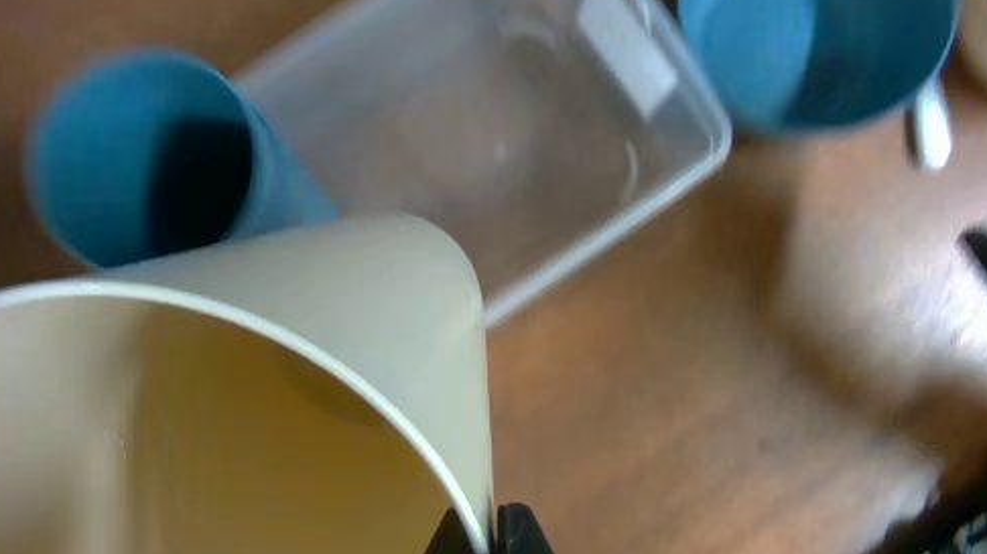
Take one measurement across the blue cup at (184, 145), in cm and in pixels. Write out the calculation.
Real size ≈ 9.2 cm
Opposite edges: (29, 180), (269, 127)
Apparent size = √((269 - 29)² + (180 - 127)²) = 246 px
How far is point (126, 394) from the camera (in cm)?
13.6
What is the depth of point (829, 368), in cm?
45.0
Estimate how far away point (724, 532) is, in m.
0.446
